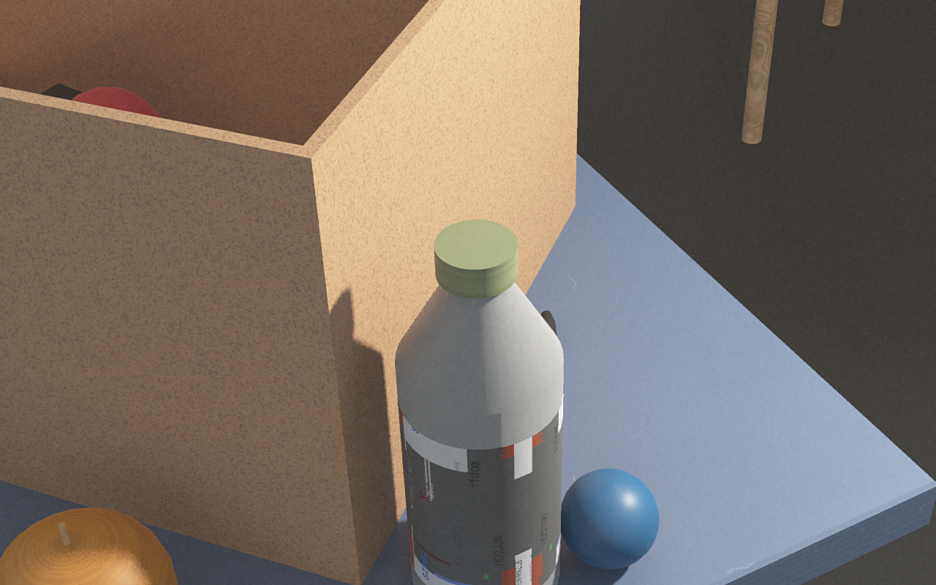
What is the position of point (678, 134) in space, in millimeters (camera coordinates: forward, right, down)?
(2010, 298, -225)

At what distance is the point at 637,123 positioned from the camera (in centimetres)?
203.6

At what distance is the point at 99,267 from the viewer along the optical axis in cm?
54.7

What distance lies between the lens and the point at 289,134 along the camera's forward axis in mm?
867

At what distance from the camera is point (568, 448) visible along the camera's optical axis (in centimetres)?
67.2

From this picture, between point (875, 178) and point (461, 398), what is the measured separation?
1.51 metres

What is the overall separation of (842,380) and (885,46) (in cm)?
79.1

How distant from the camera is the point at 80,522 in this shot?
555 mm

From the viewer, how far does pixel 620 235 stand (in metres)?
0.80

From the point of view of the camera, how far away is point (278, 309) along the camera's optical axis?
0.52m

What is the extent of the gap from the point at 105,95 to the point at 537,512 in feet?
1.29

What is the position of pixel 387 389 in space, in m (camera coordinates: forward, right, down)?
(0.591, -0.033, 0.040)

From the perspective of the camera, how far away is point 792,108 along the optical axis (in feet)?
6.74

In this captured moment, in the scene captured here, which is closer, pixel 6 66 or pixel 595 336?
pixel 595 336

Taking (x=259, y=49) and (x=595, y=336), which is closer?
(x=595, y=336)

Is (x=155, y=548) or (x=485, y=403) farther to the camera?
(x=155, y=548)

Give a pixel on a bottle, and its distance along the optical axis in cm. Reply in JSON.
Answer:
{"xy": [481, 420], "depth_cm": 51.6}

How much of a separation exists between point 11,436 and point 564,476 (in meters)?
0.25
